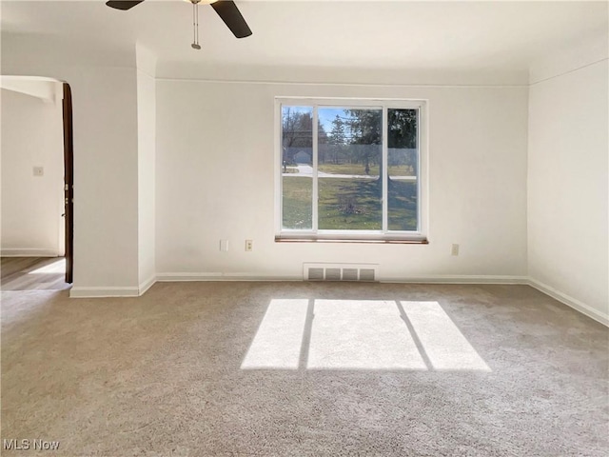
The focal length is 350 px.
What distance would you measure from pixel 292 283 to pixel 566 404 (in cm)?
260

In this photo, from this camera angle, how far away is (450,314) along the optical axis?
3062 millimetres

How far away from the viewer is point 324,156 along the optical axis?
413 cm

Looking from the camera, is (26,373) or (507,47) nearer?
(26,373)

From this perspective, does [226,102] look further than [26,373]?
Yes

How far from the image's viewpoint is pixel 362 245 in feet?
13.2

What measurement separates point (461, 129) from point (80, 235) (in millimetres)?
4116

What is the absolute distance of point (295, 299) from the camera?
342 centimetres

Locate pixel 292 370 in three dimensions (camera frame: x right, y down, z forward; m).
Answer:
(-0.07, 0.86, 2.12)

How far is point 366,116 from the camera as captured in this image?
4109mm

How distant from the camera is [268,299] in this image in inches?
134

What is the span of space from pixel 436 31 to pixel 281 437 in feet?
10.2

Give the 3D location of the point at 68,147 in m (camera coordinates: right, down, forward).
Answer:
(-2.42, -0.84, 3.62)

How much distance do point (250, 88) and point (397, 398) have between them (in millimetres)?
3357

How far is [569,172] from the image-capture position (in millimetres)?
3281

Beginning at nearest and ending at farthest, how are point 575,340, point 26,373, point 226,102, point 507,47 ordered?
1. point 26,373
2. point 575,340
3. point 507,47
4. point 226,102

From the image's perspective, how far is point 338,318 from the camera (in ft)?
9.70

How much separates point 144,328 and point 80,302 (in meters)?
1.04

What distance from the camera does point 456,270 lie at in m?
4.01

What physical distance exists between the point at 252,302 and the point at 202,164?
5.45ft

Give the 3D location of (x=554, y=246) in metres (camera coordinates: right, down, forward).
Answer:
(2.49, 0.18, 3.52)

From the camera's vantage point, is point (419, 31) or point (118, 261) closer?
point (419, 31)

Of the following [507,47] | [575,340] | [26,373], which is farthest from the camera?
[507,47]
